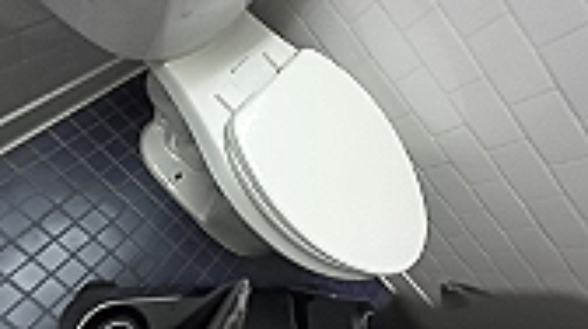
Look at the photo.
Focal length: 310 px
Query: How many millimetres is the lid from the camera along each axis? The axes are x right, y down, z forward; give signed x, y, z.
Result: (44, -41, 517)
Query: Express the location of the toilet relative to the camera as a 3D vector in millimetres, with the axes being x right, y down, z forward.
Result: (-22, -32, 467)
